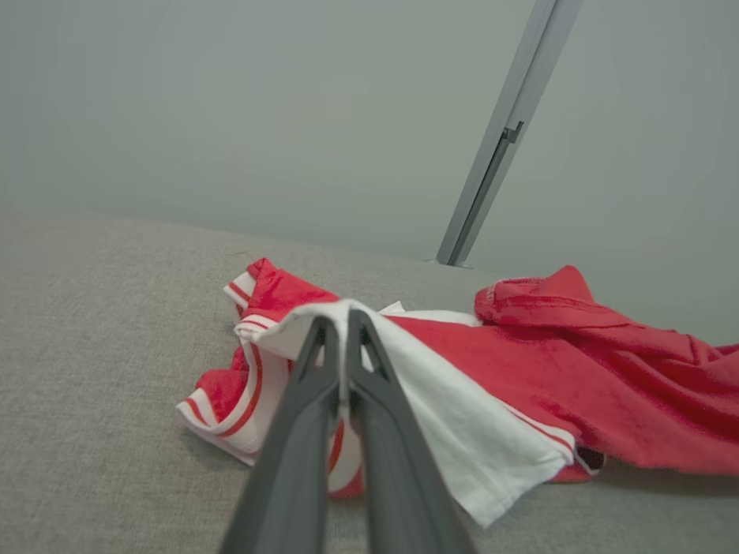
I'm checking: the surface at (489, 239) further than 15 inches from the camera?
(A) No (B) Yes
B
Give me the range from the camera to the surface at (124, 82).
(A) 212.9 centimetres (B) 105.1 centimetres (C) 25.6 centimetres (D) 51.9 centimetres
D
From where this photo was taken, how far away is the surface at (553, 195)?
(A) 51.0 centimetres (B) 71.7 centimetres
B
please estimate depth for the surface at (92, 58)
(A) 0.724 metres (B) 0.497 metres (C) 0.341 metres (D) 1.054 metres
B
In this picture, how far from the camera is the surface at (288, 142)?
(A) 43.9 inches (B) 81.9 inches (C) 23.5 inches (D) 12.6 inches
C
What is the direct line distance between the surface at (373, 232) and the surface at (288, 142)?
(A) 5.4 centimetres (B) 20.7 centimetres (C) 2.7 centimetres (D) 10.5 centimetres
B
